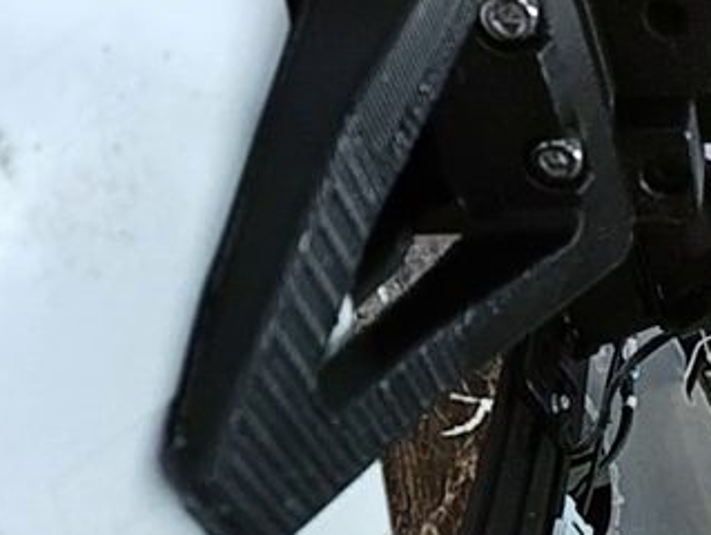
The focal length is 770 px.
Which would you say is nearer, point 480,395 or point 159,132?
point 159,132

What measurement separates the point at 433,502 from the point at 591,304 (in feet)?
0.633

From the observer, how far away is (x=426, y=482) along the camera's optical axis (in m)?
0.332

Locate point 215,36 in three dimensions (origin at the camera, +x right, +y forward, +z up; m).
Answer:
(-0.012, 0.067, 0.021)

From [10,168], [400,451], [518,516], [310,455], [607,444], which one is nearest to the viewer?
[10,168]

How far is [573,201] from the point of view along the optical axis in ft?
0.328

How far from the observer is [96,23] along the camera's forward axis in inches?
2.18

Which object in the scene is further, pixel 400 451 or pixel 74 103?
pixel 400 451

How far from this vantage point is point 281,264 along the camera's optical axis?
2.58 inches

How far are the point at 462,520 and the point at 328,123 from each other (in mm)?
308

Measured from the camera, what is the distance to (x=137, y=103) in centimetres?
5.9

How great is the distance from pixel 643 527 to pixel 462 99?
0.501 metres

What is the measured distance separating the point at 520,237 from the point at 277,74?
0.144 ft

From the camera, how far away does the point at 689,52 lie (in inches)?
3.89

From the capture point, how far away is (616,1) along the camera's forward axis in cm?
9.8

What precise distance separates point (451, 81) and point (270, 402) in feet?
0.159

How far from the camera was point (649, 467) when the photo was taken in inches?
21.87

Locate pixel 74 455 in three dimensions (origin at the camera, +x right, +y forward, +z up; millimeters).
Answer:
(-21, 55, -15)

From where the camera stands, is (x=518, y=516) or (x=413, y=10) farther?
(x=518, y=516)

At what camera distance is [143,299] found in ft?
0.198

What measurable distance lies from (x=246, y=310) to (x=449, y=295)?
33mm

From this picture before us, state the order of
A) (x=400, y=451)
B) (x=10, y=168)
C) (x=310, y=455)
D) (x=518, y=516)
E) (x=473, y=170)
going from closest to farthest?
1. (x=10, y=168)
2. (x=310, y=455)
3. (x=473, y=170)
4. (x=400, y=451)
5. (x=518, y=516)

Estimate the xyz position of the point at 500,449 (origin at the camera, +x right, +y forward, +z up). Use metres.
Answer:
(0.078, 0.391, -0.094)
